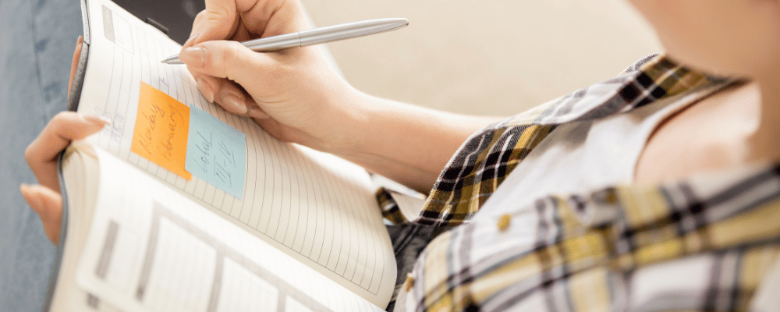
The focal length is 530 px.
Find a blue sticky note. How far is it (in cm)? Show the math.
Location: (216, 153)
Edge pixels: (192, 106), (239, 199)
Apparent size = √((239 - 192)² + (199 - 106)²) = 104 px
Physical size ≈ 5.4 cm
Distance from the camera = focal length × physical size / apparent size = 530 × 5.4 / 104 = 27.5 cm
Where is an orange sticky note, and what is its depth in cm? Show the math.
Location: (161, 130)
Edge pixels: (145, 83), (174, 172)
Apparent size = √((174 - 145)² + (172 - 83)²) = 94 px
Physical size ≈ 4.6 cm
Distance from the camera = focal length × physical size / apparent size = 530 × 4.6 / 94 = 25.9 cm
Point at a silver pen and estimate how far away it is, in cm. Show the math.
Location: (318, 37)
Edge pixels: (164, 60), (407, 20)
Apparent size = √((407 - 164)² + (60 - 20)²) = 246 px
Physical size ≈ 15.0 cm
Distance from the camera = focal length × physical size / apparent size = 530 × 15.0 / 246 = 32.3 cm
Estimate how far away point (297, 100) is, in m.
0.338
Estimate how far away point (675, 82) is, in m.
0.274
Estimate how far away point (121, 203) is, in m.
0.203
